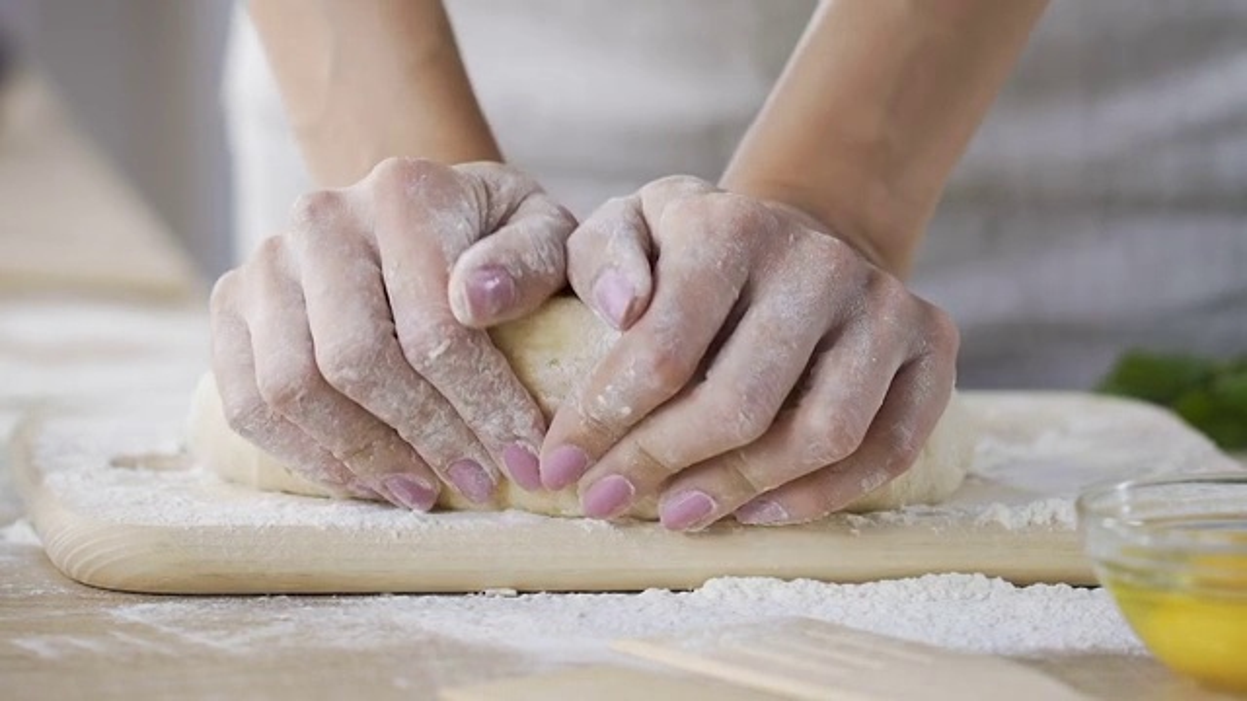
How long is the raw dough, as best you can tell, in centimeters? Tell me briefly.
The estimated length of the raw dough is 22.5 centimetres.
